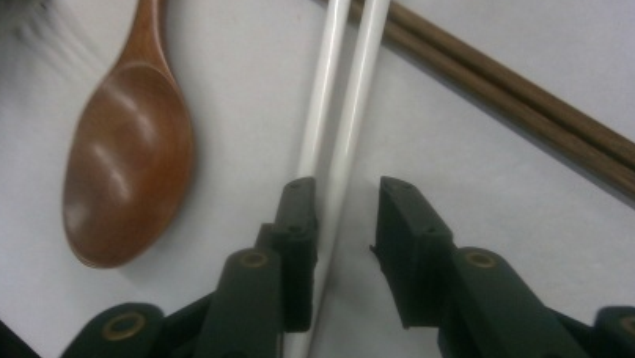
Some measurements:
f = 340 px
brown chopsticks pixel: (525,110)
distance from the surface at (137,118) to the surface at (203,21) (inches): 1.7
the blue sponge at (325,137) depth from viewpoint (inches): Not visible
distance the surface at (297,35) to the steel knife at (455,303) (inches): No steel knife in this image
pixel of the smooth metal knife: Not found
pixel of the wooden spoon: (128,160)
